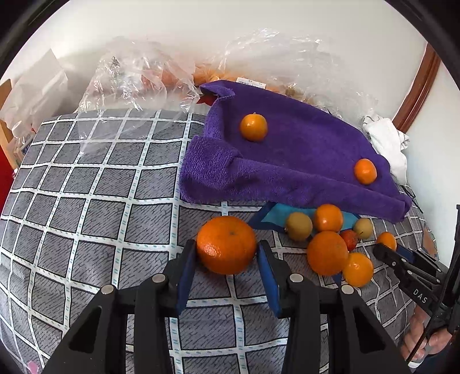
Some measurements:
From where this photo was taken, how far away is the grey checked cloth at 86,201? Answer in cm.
12.1 centimeters.

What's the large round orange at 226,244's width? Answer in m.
0.039 meters.

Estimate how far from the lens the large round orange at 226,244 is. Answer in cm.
10.3 centimeters.

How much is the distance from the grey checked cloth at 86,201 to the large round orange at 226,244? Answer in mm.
130 millimeters.

